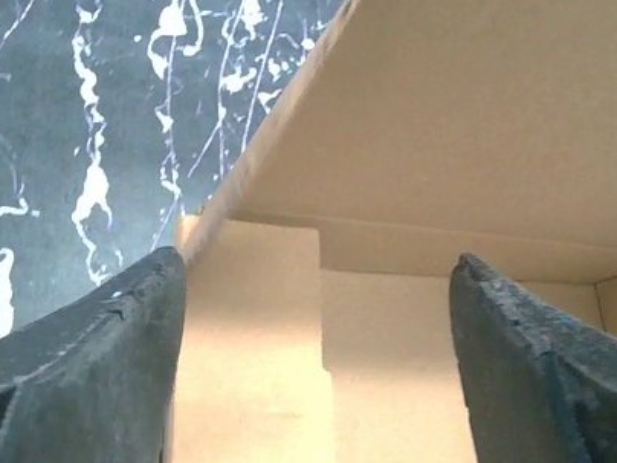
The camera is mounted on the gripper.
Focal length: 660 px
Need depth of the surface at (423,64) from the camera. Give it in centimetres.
About 15.9 centimeters.
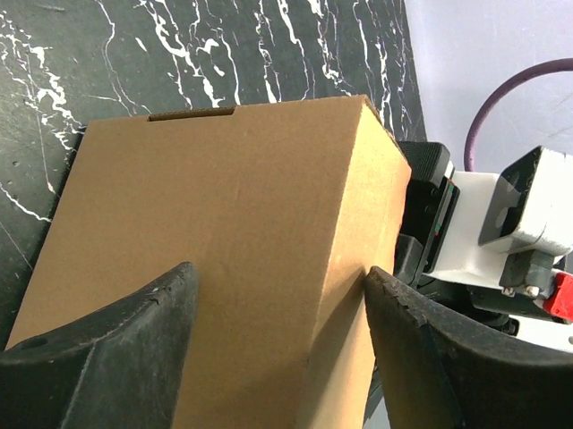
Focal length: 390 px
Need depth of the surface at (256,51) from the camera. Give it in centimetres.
About 35.0 centimeters.
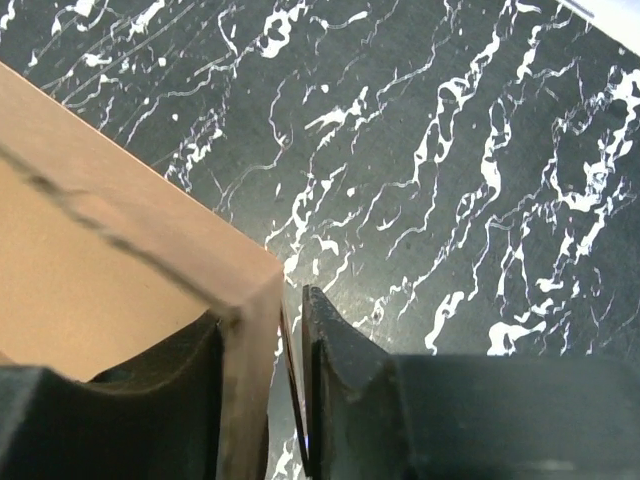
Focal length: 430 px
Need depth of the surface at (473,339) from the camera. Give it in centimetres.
About 35.7 centimeters.
